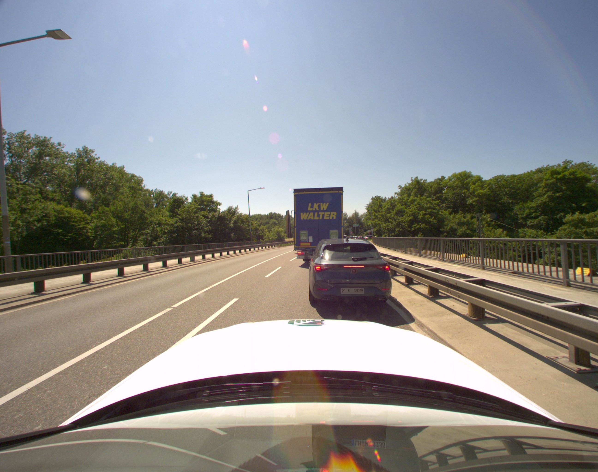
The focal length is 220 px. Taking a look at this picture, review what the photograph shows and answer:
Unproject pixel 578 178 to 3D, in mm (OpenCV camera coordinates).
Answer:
(55309, -11104, 45012)

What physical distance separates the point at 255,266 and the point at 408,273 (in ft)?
26.6

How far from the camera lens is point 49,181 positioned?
4524 centimetres

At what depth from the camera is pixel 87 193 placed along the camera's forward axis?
165ft

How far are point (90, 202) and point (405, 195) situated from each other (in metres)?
80.6

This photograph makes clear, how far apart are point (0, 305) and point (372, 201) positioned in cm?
6052

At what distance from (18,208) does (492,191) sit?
3582 inches

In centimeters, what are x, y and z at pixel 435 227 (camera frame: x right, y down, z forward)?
(3010, -158, 5093)

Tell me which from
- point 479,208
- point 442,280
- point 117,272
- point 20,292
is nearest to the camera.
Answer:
point 442,280

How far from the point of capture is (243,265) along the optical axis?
490 inches

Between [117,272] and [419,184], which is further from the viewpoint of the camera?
[419,184]

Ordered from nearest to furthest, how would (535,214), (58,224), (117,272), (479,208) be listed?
(117,272) → (58,224) → (535,214) → (479,208)

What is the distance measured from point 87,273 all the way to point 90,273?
88mm

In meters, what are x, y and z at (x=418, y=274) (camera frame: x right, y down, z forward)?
(2.57, 0.87, 5.01)

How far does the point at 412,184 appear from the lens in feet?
202

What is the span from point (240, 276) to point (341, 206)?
602cm

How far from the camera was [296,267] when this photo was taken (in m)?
11.3

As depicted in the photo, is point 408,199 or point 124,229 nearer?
point 124,229

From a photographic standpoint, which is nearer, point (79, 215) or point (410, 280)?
point (410, 280)

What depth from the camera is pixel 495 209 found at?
5481 cm

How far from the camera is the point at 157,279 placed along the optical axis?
28.2ft

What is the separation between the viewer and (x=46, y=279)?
6243 millimetres

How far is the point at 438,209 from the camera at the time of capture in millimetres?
49375
